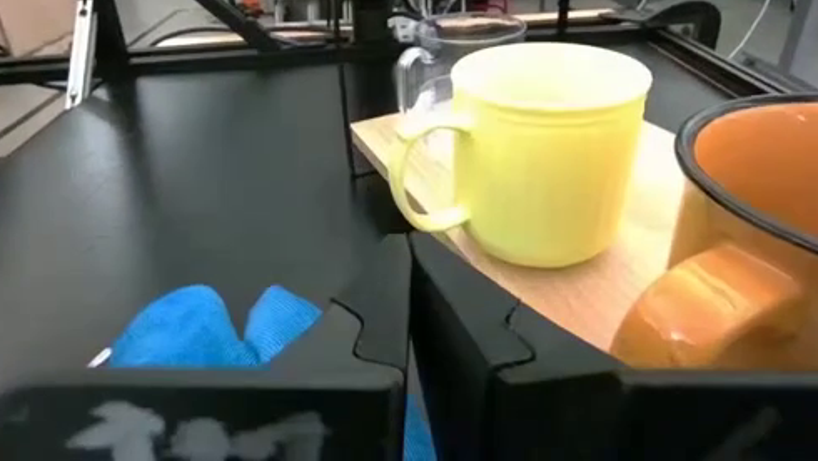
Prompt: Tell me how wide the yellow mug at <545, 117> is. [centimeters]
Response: The physical width of the yellow mug at <545, 117> comes out to 9.1 cm.

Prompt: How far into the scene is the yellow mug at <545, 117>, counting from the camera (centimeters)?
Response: Along the camera's viewing axis, the yellow mug at <545, 117> is 20.2 cm out.

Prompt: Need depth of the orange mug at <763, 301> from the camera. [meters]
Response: The orange mug at <763, 301> lies at roughly 0.125 m from the camera.

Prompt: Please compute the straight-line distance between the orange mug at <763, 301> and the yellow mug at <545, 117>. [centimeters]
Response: Measured point to point, the orange mug at <763, 301> and the yellow mug at <545, 117> are 9.4 cm apart.

